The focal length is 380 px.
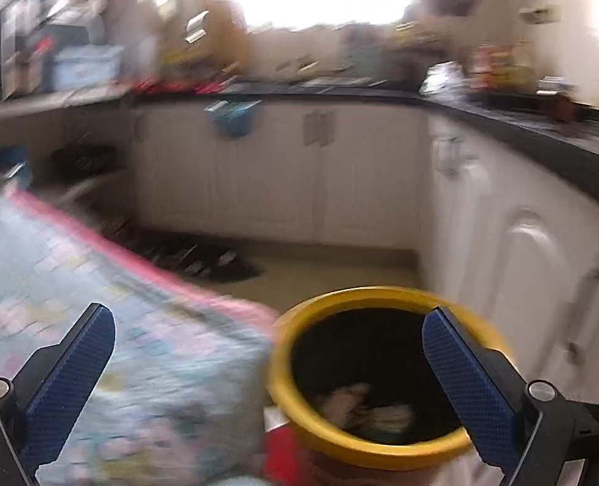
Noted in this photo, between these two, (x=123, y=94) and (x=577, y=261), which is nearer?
(x=577, y=261)

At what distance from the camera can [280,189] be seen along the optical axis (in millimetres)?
1575

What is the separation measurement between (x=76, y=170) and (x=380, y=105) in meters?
1.254

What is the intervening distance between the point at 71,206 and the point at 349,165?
1.097 metres

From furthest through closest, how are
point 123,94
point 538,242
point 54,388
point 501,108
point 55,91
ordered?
point 123,94
point 55,91
point 501,108
point 538,242
point 54,388

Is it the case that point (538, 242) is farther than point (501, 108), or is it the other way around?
point (501, 108)

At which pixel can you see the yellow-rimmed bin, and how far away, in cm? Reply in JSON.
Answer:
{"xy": [372, 417], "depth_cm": 47.8}

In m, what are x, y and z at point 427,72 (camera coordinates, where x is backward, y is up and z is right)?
(-1.684, 0.827, 0.654)

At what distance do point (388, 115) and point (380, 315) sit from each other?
1.079 meters

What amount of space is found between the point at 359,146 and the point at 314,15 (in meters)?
0.930

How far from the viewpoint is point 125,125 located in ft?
5.023

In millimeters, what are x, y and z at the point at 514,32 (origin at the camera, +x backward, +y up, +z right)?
(-1515, 1039, 1140)

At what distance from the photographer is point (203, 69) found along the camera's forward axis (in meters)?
1.829

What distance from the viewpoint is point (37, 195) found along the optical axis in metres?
1.147

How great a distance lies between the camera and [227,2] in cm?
173.5

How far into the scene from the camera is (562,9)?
1.013m

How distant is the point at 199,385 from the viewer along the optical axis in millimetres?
272

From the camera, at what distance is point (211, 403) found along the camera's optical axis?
26.3 centimetres
